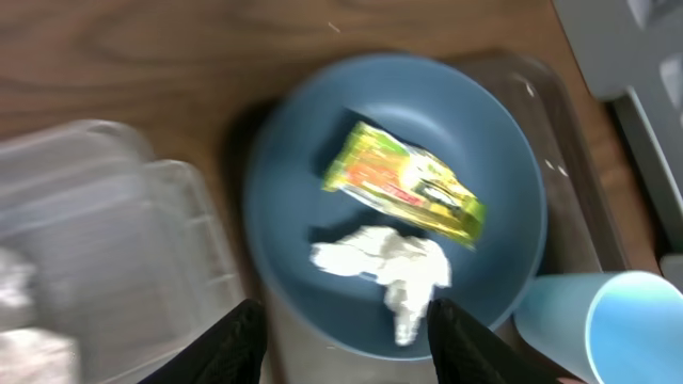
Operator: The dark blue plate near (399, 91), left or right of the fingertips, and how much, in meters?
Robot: 0.043m right, more or less.
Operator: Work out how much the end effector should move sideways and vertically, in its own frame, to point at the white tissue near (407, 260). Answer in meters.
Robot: Move the gripper 0.044m right and 0.073m down.
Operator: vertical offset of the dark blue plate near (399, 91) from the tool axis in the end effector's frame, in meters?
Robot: Move the gripper 0.025m up.
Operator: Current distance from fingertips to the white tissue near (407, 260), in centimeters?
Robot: That's about 14.8cm.
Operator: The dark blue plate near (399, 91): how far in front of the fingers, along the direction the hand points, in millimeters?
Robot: I'd say 202mm.
